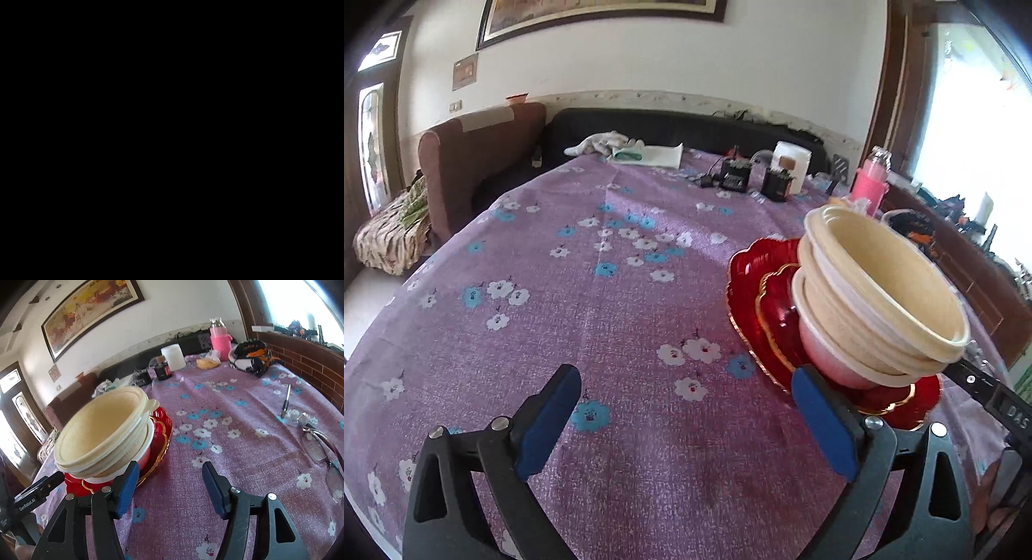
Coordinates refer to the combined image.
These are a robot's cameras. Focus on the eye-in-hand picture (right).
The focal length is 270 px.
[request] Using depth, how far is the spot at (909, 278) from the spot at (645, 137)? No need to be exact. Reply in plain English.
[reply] roughly 156 centimetres
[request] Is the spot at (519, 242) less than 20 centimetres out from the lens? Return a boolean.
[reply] false
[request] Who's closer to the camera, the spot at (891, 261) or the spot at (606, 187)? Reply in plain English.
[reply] the spot at (891, 261)
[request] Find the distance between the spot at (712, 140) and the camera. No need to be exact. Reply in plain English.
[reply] 137 centimetres from the camera.
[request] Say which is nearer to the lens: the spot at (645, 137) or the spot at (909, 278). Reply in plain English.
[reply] That's the spot at (909, 278).
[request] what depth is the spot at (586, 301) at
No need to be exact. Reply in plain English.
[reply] Somewhere near 20 centimetres.
